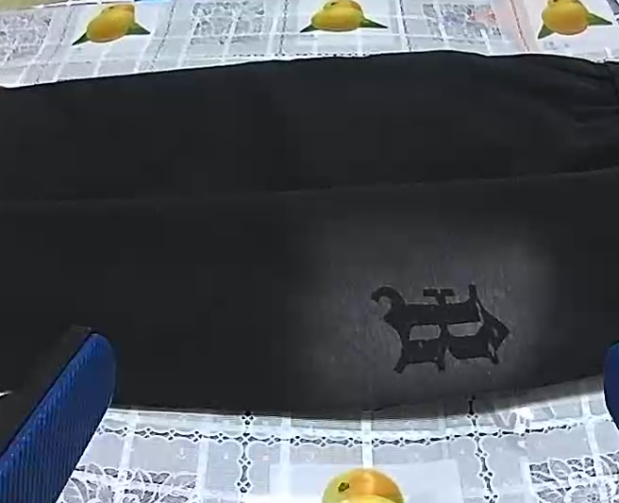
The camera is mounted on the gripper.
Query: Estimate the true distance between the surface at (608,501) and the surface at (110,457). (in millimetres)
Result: 263
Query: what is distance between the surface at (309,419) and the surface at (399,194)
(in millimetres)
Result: 152
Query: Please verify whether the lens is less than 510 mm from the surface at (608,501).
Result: yes
